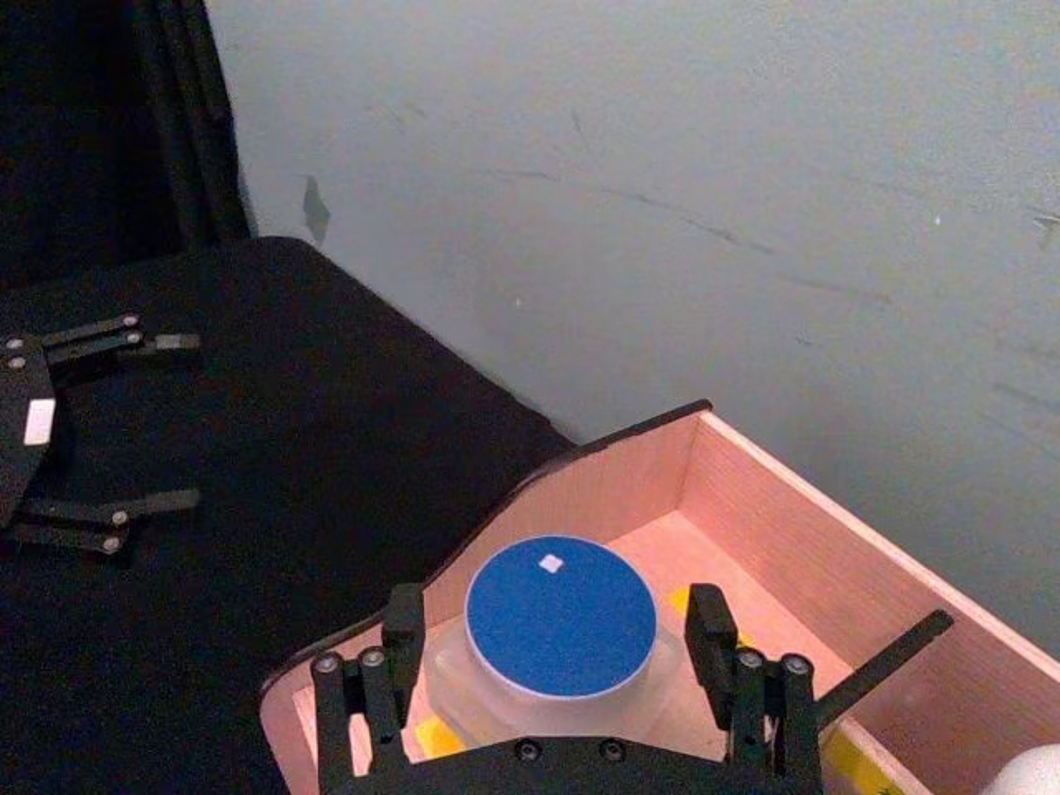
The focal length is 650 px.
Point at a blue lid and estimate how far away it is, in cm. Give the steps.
Pixel: (560, 613)
Endpoints: (466, 616), (655, 616)
Apparent span = 655 − 466 = 189 px
Actual span ≈ 5.0 cm
Distance = focal length × actual span ÷ apparent span = 650 × 5.0 ÷ 189 = 17.2 cm
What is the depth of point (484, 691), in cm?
16.5
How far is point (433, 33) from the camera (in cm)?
42.6
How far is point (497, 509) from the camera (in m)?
0.23
